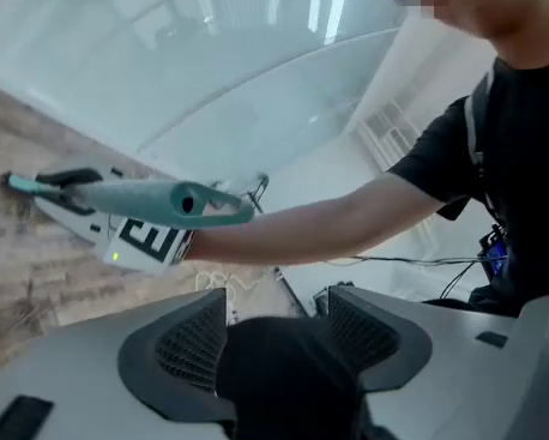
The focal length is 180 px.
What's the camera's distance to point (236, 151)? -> Roughly 1.73 m.
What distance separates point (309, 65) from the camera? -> Roughly 1.01 m.
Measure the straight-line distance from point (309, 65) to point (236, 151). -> Roughly 1.04 m.
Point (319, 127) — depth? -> Roughly 2.19 m.
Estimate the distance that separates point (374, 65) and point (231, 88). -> Roughly 1.47 m.
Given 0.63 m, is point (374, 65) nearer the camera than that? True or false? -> False.
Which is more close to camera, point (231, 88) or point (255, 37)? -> Point (255, 37).
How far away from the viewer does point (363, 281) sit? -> Roughly 3.04 m.
